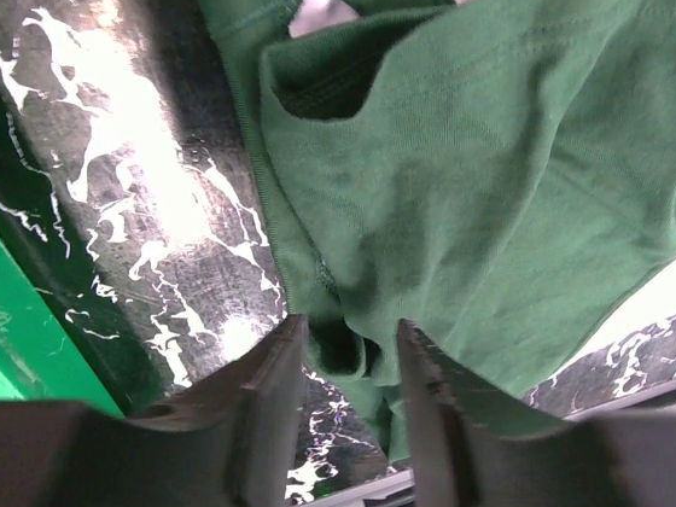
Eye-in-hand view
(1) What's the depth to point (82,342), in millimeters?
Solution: approx. 200 mm
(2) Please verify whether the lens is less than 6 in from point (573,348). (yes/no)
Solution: no
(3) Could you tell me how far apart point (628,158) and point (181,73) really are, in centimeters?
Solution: approx. 16.7 cm
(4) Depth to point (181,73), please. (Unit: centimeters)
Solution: approx. 15.1 cm
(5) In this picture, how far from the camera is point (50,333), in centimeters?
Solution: approx. 18.2 cm
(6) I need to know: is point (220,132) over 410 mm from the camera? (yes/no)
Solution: no
